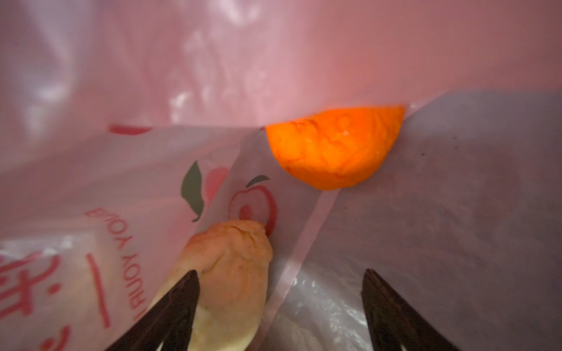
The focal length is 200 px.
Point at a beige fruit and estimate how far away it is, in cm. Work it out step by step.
Pixel: (229, 254)
Edge pixels: (179, 260), (262, 310)
Span in the image = √((262 - 179)² + (310 - 260)²) = 97 px
Real span ≈ 5.5 cm
Distance from the camera = focal length × real span / span in the image = 200 × 5.5 / 97 = 11.3 cm
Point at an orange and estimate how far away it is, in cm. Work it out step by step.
Pixel: (330, 148)
Edge pixels: (276, 158), (395, 139)
Span in the image = √((395 - 276)² + (158 - 139)²) = 121 px
Real span ≈ 5.6 cm
Distance from the camera = focal length × real span / span in the image = 200 × 5.6 / 121 = 9.3 cm
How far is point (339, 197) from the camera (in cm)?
12.3
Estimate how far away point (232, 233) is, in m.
0.122
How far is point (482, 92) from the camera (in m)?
0.095
